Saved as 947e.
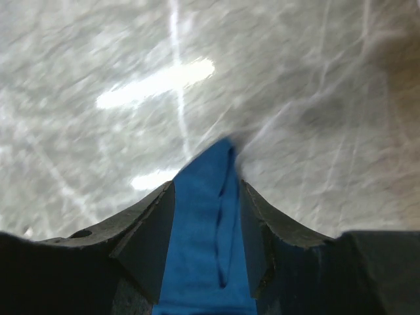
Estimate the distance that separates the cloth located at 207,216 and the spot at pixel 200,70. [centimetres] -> 11.3
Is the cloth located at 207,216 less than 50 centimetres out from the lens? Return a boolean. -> True
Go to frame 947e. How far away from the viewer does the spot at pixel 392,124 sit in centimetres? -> 16.6
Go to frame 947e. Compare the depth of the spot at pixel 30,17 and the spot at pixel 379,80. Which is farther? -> spot at pixel 30,17
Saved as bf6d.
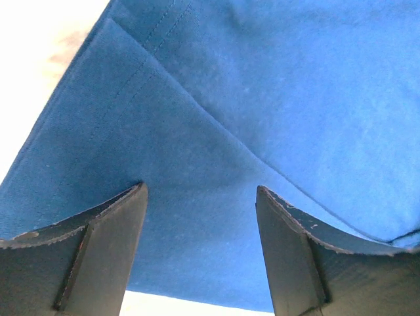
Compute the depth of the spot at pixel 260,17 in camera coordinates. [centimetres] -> 13.8
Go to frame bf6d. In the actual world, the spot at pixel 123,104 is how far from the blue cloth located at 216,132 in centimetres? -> 5.5
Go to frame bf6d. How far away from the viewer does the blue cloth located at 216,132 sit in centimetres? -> 15.4
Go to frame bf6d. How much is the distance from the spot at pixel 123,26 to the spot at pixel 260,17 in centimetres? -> 7.3
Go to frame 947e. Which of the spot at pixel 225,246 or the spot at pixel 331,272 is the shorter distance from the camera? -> spot at pixel 331,272
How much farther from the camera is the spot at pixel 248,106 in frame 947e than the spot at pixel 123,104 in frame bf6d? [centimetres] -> 5.1
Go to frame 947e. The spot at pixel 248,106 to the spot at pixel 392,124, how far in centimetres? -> 9.5
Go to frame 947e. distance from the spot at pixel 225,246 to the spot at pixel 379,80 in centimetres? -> 16.6
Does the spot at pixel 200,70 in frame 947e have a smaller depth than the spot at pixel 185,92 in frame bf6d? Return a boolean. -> False
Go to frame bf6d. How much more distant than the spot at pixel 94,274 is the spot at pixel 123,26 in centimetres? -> 2.8
